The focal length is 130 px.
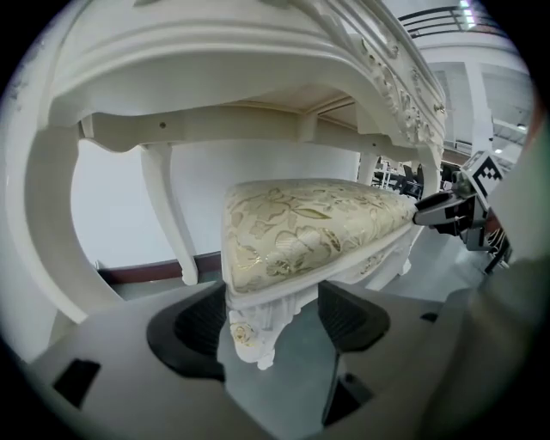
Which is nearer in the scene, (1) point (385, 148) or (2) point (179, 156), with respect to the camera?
(2) point (179, 156)

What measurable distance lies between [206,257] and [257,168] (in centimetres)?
42.3

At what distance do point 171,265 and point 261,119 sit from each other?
2.122ft

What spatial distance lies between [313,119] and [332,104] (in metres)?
0.083

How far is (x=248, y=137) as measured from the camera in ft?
1.101

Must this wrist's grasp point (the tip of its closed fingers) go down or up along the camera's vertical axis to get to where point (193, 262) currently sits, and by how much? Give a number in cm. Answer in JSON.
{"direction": "down", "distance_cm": 11.5}

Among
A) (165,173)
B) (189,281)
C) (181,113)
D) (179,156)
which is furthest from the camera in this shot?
(189,281)

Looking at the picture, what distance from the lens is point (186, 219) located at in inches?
16.82

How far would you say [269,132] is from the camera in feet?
1.133

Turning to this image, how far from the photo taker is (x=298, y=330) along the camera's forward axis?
35.8 centimetres

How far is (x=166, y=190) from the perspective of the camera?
0.987ft

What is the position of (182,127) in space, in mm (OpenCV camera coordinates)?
(-237, -238, 251)

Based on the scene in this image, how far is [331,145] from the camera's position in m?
0.430

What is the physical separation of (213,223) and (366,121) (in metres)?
0.545

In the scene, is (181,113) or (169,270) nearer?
(181,113)

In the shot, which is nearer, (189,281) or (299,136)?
(299,136)

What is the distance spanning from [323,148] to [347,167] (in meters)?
0.211

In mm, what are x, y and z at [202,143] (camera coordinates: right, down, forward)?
(-228, -239, 345)

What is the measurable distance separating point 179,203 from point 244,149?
294mm

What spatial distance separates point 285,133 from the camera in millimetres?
363

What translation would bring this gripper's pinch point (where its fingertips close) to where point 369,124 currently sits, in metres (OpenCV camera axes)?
(0.167, -0.229, 0.064)

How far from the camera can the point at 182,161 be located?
34.5 cm

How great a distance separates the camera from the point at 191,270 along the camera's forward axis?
431 mm

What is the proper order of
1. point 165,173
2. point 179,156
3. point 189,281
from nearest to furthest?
point 165,173
point 179,156
point 189,281

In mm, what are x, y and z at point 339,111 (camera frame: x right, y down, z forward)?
(177, -295, 270)

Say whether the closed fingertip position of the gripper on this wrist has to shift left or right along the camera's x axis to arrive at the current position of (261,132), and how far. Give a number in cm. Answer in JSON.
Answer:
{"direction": "left", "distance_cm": 4.6}

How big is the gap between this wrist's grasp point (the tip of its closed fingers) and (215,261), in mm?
518
